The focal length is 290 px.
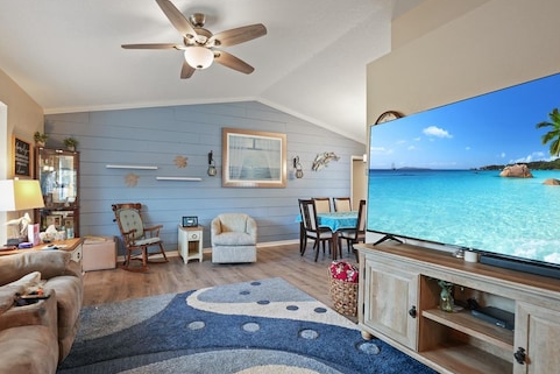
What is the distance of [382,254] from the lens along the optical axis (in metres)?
2.16

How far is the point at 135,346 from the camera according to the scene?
2.02 m

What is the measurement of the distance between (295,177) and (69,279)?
4731 mm

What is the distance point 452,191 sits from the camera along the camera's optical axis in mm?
2029

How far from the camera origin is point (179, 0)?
230 centimetres

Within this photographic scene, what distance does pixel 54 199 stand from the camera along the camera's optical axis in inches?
148

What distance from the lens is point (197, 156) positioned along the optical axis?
5099 millimetres

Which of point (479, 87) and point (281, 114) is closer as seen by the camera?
point (479, 87)

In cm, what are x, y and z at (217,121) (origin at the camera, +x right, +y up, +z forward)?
(-121, 121, 529)

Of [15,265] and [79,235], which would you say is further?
[79,235]

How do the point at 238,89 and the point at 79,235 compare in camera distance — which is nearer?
the point at 79,235

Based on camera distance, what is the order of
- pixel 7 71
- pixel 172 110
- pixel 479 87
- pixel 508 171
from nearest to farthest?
pixel 508 171
pixel 479 87
pixel 7 71
pixel 172 110

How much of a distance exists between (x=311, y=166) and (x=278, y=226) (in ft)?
5.00

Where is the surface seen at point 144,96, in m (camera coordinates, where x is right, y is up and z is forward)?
(-2.12, 1.40, 4.29)

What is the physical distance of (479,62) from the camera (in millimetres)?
2192

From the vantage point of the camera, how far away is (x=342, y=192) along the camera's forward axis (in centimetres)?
696

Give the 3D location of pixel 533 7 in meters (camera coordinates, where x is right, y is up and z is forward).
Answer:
(1.50, 1.07, 1.93)

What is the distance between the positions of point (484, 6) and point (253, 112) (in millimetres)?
4043

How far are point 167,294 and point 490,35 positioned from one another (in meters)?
3.61

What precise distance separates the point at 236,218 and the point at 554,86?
13.4 ft

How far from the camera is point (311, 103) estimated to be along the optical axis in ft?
18.5

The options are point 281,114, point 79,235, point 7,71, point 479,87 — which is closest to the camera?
point 479,87

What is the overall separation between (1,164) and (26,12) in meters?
1.65
